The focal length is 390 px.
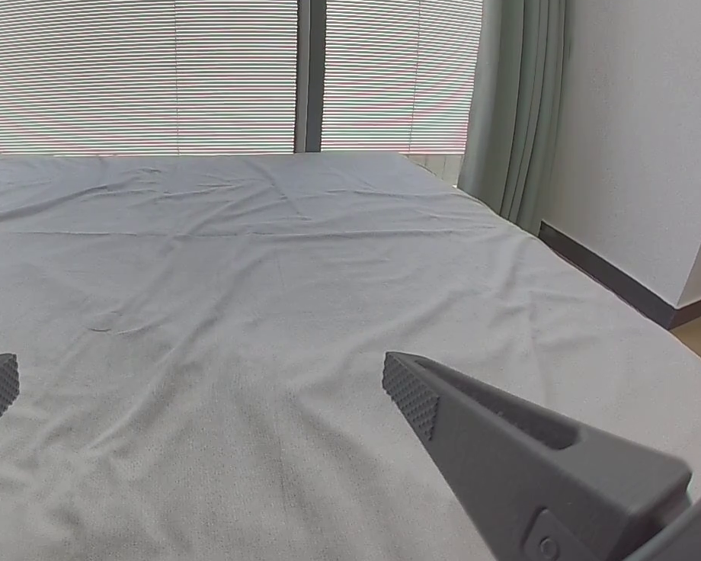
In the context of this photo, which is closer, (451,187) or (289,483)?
(289,483)

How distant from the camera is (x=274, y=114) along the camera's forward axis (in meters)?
1.47

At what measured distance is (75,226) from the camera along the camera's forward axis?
0.71 meters

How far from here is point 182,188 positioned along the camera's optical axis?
0.98 m

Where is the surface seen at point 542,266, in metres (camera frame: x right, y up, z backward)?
(0.397, 0.012, -0.845)

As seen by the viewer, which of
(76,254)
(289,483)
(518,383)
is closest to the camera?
(289,483)

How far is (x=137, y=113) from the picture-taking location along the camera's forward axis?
4.117 ft

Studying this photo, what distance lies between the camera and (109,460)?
35.0 cm

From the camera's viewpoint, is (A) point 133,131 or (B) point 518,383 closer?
(B) point 518,383

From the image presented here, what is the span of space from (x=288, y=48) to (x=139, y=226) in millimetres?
1014

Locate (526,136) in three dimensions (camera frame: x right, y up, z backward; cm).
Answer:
(75.4, 53.4, -159.9)

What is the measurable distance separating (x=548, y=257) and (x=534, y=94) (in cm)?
98.4

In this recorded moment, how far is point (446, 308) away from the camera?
2.228ft

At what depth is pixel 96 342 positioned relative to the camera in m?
0.47

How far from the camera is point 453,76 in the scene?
1.54m

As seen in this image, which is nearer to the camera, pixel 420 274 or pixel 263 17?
pixel 420 274

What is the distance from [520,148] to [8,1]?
2.16 m

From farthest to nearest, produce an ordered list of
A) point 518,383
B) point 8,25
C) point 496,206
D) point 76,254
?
point 496,206 > point 8,25 > point 76,254 > point 518,383

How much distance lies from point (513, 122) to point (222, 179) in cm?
120.5

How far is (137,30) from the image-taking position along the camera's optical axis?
109.7 centimetres

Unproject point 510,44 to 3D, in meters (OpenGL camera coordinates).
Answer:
(0.688, 0.845, -1.403)

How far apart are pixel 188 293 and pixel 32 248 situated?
35.4 cm

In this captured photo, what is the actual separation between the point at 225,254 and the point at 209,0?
3.570 feet
